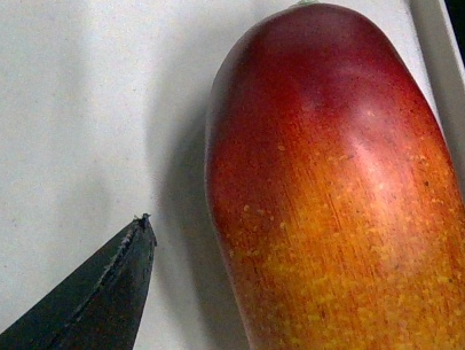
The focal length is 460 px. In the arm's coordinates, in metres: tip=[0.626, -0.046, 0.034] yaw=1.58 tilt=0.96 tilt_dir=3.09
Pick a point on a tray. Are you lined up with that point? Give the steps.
Tray: pixel (57, 63)
Spot straight below the gripper: (336, 221)
Offset right in the image ≈ -0.086 m
Offset up in the image ≈ 0.062 m
Image right, in the arm's axes = (cos(yaw), sin(yaw)) = (cos(1.58), sin(1.58)) = (-0.009, 1.000)
Image up, in the arm's axes = (-sin(yaw), cos(yaw)) = (-1.000, -0.009)
Move = offset right · image right + offset up · image up = -0.086 · (-0.009, 1.000) + 0.062 · (-1.000, -0.009) = (-0.061, -0.087) m
Goal = tip + move = (0.626, -0.046) + (-0.061, -0.087) = (0.565, -0.133) m
Distance to move = √((-0.061)² + (-0.087)²) = 0.106 m
Lined up (within 0.02 m)? 0.106 ≥ 0.02, so no
